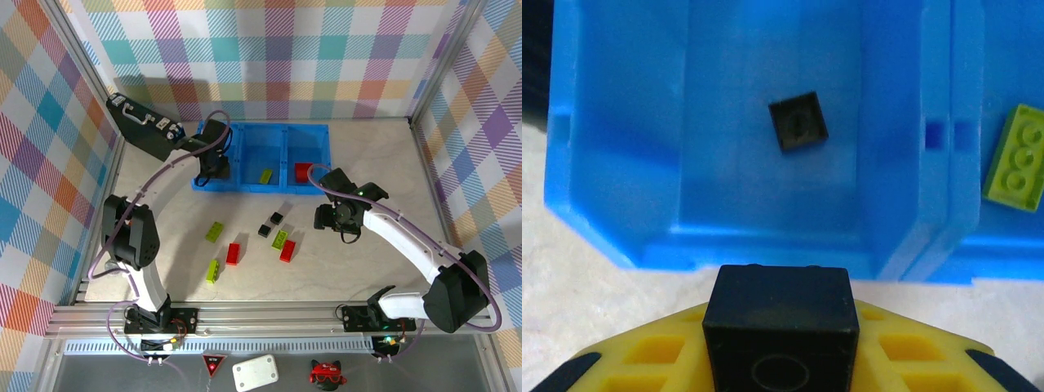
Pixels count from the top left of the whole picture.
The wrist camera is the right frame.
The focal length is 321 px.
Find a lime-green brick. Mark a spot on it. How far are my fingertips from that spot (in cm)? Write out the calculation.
Where the fingertips would meet: at (780, 318), depth ≈ 9.3 cm
Lime-green brick: at (1016, 158), depth ≈ 20.5 cm
Ahead = object depth - fingertip depth = 20.5 - 9.3 = 11.2 cm
Right of the fingertips ≈ 15.4 cm
Down from the fingertips ≈ -6.0 cm
Straight-line distance = sqrt(ahead^2 + right^2 + down^2) = sqrt(11.2^2 + 15.4^2 + (-6.0)^2) = 20.0 cm
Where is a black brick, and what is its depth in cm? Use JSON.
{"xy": [781, 334], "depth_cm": 6.4}
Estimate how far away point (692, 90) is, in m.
0.230
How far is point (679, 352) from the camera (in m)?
0.064
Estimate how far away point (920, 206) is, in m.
0.114
